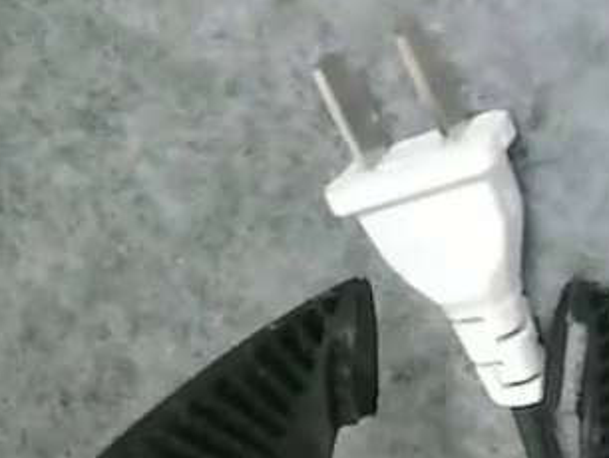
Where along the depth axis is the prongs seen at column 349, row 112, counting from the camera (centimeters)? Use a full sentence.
The prongs seen at column 349, row 112 lies at roughly 12.0 cm from the camera.
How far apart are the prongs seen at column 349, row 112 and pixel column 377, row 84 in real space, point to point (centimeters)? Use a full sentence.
The real-world distance between the prongs seen at column 349, row 112 and pixel column 377, row 84 is approximately 0.6 cm.
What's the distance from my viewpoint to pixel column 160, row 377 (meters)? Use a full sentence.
From the viewpoint of this photo, pixel column 160, row 377 is 0.152 m away.
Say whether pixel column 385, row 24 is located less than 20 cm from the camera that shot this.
yes
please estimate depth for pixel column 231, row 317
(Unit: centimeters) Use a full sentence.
The distance from the camera to pixel column 231, row 317 is 14.1 cm.
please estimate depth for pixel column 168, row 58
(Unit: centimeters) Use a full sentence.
From the viewpoint of this photo, pixel column 168, row 58 is 13.0 cm away.
